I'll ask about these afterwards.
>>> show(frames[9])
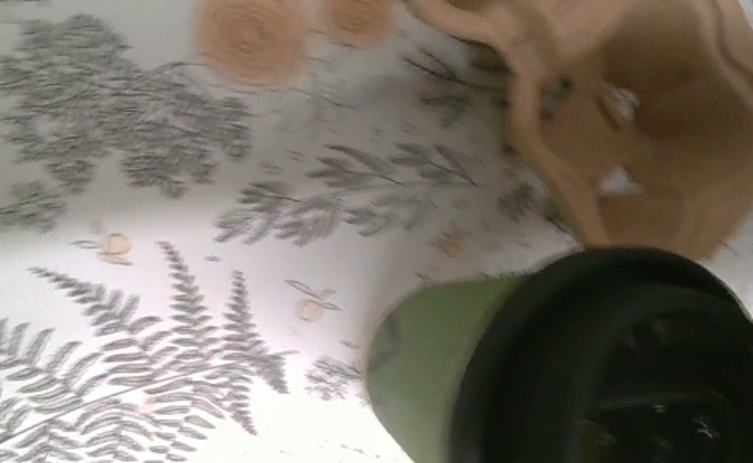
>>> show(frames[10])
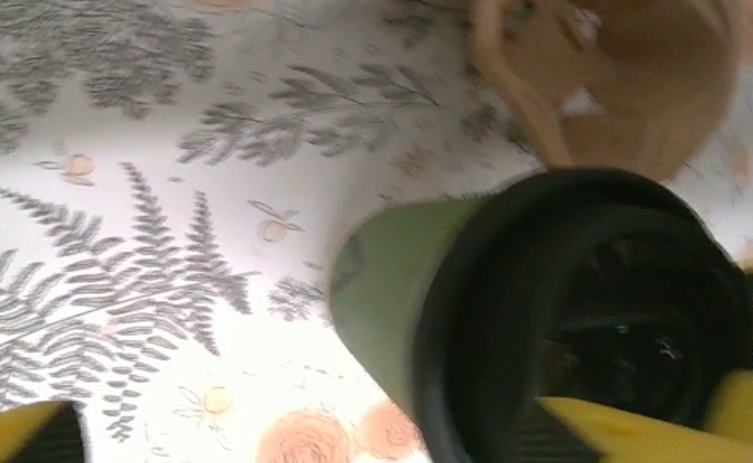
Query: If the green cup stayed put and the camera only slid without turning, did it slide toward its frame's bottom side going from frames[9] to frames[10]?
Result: yes
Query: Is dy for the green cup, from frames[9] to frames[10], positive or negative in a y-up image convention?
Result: positive
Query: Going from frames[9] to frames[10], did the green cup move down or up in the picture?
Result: up
